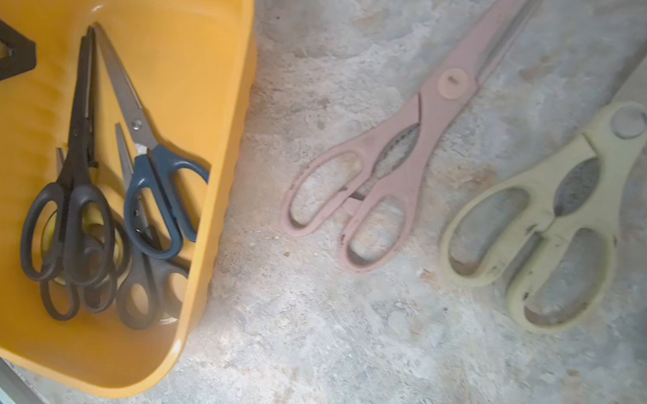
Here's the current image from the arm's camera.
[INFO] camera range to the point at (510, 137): 235 millimeters
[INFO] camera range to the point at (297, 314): 234 millimeters
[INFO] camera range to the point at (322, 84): 240 millimeters
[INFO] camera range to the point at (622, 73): 234 millimeters
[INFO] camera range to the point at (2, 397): 239 millimeters
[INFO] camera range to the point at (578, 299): 230 millimeters
